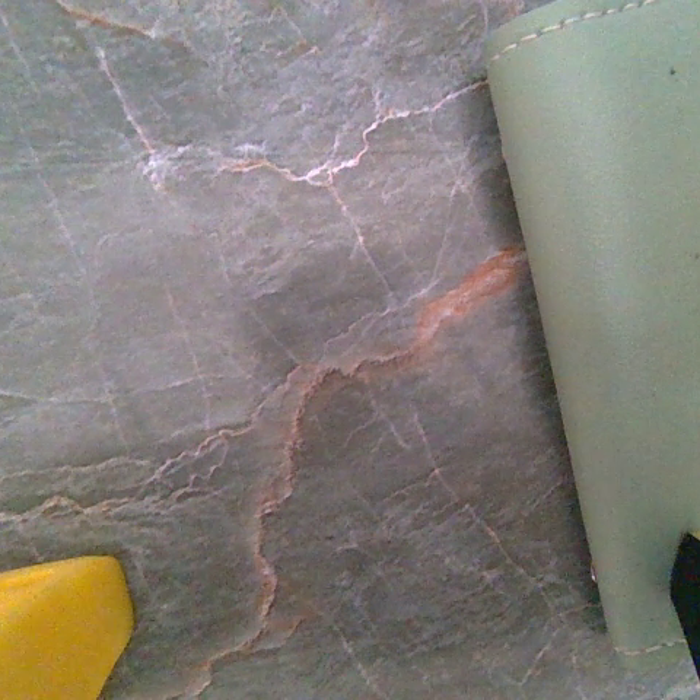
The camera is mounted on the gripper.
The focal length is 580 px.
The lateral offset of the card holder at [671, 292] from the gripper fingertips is 40 millimeters to the right.
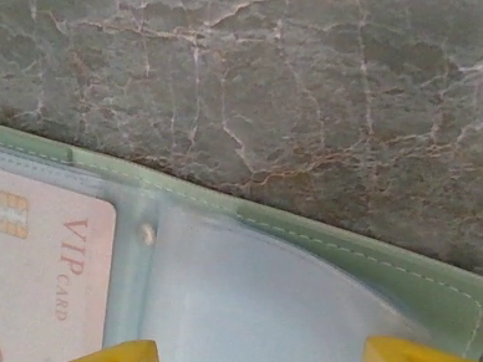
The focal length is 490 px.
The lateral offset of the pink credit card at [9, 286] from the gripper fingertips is 71 millimeters to the left.
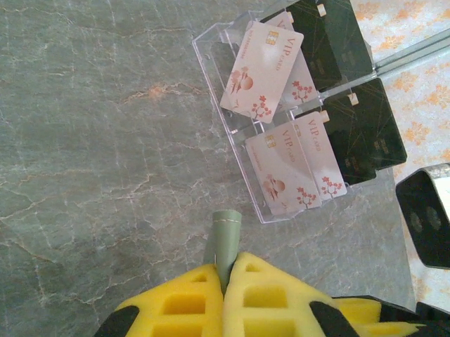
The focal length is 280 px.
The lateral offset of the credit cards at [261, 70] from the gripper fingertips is 34 millimeters to the right.
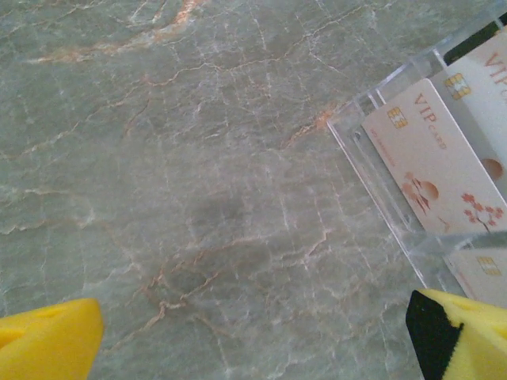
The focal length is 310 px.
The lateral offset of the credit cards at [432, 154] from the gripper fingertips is 97 millimeters to the right.
